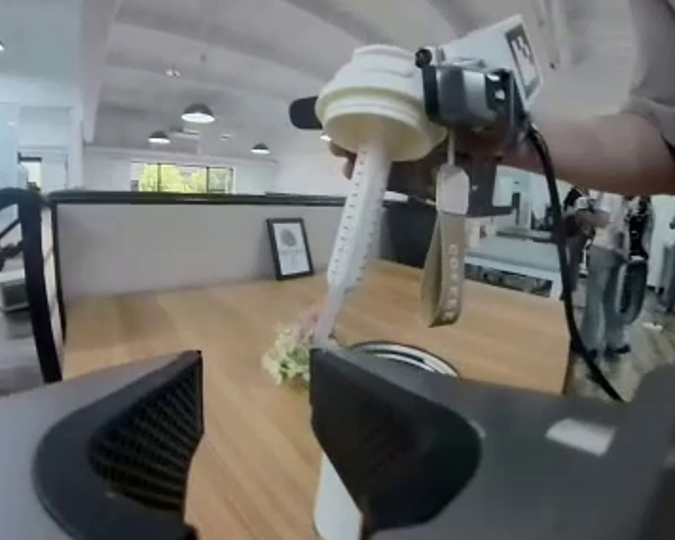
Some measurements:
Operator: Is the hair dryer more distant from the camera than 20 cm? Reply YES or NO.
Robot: not found
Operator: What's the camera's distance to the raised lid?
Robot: approximately 15.3 cm
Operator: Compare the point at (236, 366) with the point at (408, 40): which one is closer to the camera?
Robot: the point at (236, 366)
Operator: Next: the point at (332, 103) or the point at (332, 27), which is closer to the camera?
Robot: the point at (332, 103)
